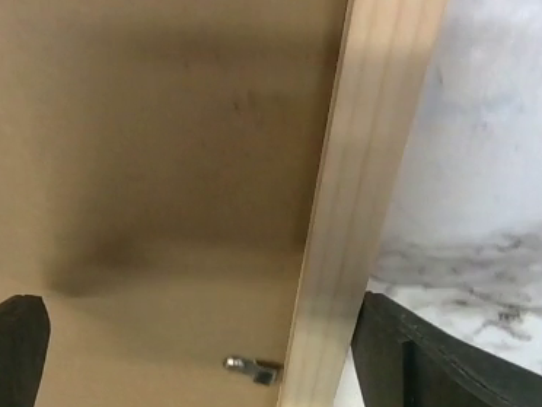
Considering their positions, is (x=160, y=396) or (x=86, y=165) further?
(x=160, y=396)

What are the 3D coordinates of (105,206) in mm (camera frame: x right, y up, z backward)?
(-41, -1, -139)

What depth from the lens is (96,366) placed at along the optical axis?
0.175 meters

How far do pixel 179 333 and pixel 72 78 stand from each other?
3.13 inches

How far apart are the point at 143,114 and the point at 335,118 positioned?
42mm

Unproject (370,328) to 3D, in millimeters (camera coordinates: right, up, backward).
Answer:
(23, -29, -135)

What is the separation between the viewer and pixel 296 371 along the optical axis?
157 millimetres

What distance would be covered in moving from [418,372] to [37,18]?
101mm

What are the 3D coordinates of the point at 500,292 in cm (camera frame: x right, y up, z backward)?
(6.1, -2.4, -15.7)

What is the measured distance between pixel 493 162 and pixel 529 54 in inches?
0.99

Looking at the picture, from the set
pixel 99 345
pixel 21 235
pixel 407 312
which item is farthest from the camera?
pixel 99 345

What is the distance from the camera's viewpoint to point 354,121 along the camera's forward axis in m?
0.116

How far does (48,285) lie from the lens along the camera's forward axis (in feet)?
0.511

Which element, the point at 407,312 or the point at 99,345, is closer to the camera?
the point at 407,312

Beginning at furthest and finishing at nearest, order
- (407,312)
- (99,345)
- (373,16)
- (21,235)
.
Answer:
(99,345)
(21,235)
(407,312)
(373,16)

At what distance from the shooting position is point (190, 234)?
0.144 metres

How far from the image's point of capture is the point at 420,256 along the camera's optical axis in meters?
0.151

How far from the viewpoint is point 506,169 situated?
0.444 ft

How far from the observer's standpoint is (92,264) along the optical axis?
15.1cm

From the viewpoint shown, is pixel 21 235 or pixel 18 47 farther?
pixel 21 235

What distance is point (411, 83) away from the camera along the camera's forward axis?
112 mm

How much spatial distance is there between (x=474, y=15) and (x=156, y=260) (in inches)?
3.63

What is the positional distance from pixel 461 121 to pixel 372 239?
1.25 inches
